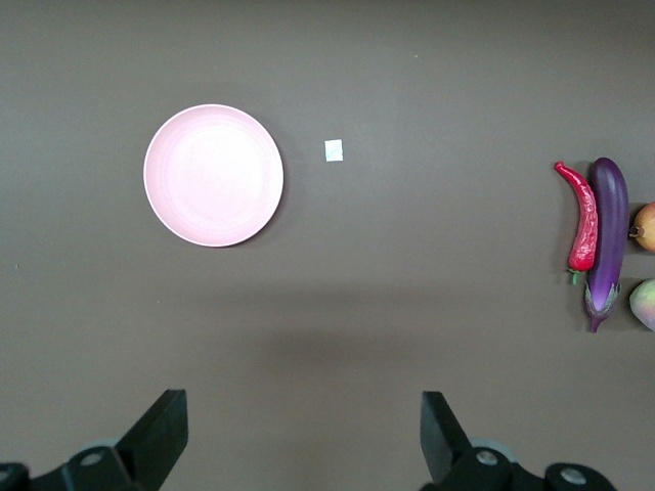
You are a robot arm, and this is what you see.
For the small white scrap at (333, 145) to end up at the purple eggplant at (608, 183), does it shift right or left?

right

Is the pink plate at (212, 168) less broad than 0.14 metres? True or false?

false

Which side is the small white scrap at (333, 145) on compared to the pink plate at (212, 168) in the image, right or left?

right

